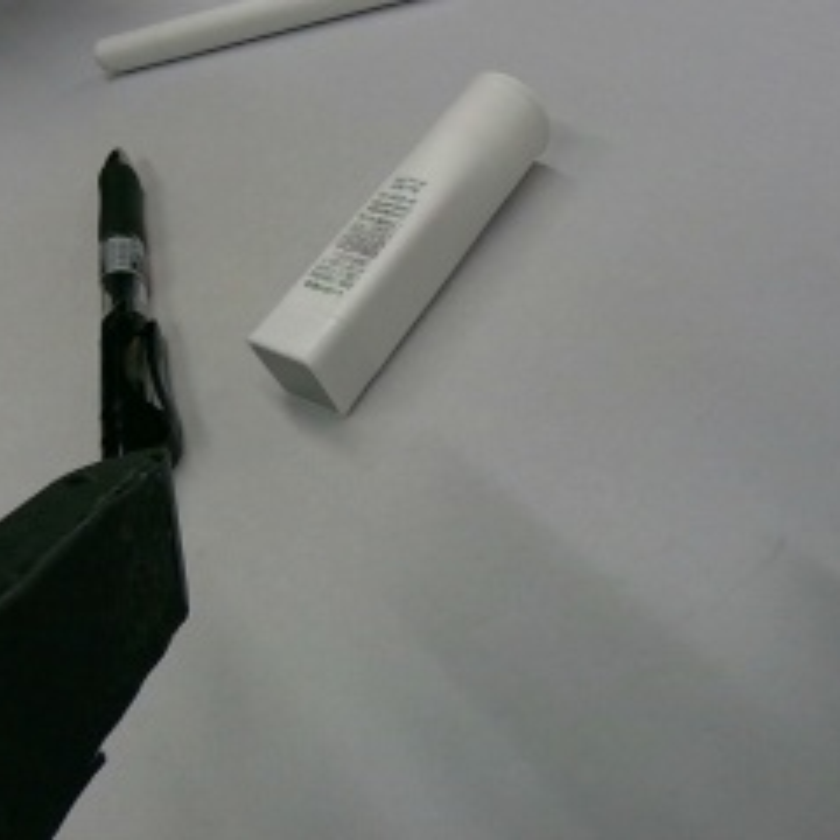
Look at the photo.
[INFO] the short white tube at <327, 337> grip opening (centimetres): 2
